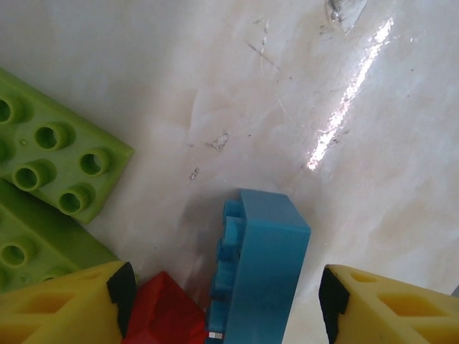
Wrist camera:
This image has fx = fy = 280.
[request] If a robot that mixes up left and right were told to grab the one on the left in this view, which of the red lego near column 161, row 315 or the blue lego near column 262, row 272 would it grab?
[reply] the blue lego
[request] Tap the red lego near column 161, row 315 on its left side, camera view. Does the red lego near column 161, row 315 end up closer or farther, relative to the blue lego near column 262, row 272?
[reply] closer
